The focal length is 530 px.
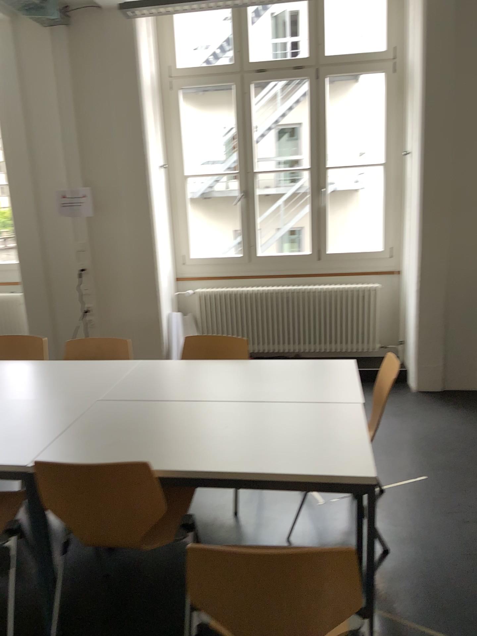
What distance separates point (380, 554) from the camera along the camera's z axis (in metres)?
2.29

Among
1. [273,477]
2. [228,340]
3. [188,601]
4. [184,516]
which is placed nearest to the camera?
[188,601]

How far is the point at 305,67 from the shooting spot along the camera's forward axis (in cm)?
439

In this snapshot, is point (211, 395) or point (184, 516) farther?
point (211, 395)

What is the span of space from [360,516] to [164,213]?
11.5 feet

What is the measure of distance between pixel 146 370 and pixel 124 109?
2.35 meters

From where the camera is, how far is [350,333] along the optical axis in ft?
15.4

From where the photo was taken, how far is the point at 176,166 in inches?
185

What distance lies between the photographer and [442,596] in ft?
6.96

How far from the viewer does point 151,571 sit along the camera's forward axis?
92.0 inches

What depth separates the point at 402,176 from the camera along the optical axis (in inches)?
174

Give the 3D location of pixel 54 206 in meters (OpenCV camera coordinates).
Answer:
(-1.52, -0.87, 4.38)

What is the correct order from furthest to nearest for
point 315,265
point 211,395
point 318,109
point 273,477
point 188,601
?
point 315,265, point 318,109, point 211,395, point 273,477, point 188,601

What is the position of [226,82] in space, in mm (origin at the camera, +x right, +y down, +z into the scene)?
(-97, -1955, 4512)

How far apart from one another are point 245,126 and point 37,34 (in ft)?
5.82

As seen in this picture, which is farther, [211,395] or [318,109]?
[318,109]

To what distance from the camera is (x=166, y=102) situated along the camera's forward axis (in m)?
4.52

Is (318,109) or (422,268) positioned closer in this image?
(422,268)

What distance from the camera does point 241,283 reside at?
4.81 m

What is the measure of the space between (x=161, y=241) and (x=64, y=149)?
1.05m

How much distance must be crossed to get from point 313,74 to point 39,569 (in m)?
4.01

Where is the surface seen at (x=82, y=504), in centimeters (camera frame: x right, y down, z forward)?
(-54, 67, 183)

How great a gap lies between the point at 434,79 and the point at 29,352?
3340mm
